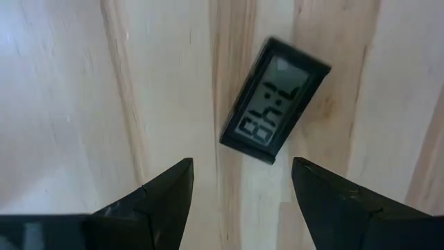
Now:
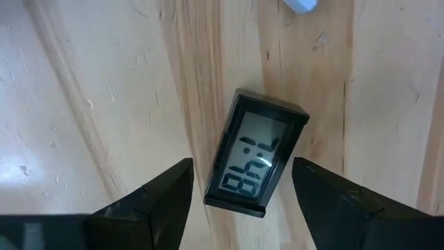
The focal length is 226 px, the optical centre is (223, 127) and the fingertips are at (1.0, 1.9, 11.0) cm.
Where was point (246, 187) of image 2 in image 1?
[261, 133]
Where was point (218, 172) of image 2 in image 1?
[237, 114]
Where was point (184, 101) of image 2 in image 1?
[215, 45]
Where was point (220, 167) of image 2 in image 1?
[240, 109]
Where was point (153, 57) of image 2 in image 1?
out of view
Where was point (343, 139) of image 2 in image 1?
[355, 104]
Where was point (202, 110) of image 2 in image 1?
[231, 54]
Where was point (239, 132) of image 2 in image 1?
[263, 77]
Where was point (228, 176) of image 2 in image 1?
[246, 119]
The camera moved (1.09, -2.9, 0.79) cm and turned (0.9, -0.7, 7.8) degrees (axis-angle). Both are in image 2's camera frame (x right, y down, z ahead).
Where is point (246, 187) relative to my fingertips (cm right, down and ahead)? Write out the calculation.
In image 1: (261, 133)
Lens distortion: small
With the camera's turn undone = (261, 133) rotated by (-0.9, 0.7, -7.8) degrees = (265, 131)
Shift in y = 131 - 187 = -56 px
Pixels from centre = 131 - 127 = 4 px
Depth = (focal length * move down - pixels from centre * move ahead) / shift = (226 * (-2.9) - 4 * 0.79) / (-56) = (-655.4 - 3.16) / (-56) = -658.56 / (-56) = 11.8 cm
Right of the camera = (x - centre x) * depth / focal length = (246 - 223) * 11.8 / 226 = 1.2 cm
Down from the camera = (y - centre y) * depth / focal length = (187 - 127) * 11.8 / 226 = 3.1 cm
From the fingertips = (right, down, depth) - fingertips = (1.2, 3.1, 11.8) - (1.0, 1.9, 11.0) = (0.2, 1.2, 0.8) cm
Would the fingertips close on that exact spot? maybe
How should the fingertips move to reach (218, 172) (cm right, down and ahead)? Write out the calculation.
In image 1: (237, 114)
Lens distortion: small
With the camera's turn undone = (237, 114) rotated by (-0.9, 0.7, -7.8) degrees = (238, 116)
Shift in y = 116 - 172 = -56 px
Pixels from centre = 116 - 127 = -11 px
Depth = (focal length * move down - pixels from centre * move ahead) / shift = (226 * (-2.9) - (-11) * 0.79) / (-56) = (-655.4 - (-8.69)) / (-56) = -646.71 / (-56) = 11.5 cm
Right of the camera = (x - centre x) * depth / focal length = (218 - 223) * 11.5 / 226 = -0.3 cm
Down from the camera = (y - centre y) * depth / focal length = (172 - 127) * 11.5 / 226 = 2.3 cm
From the fingertips = (right, down, depth) - fingertips = (-0.3, 2.3, 11.5) - (1.0, 1.9, 11.0) = (-1.3, 0.4, 0.5) cm
Would the fingertips close on that exact spot? yes
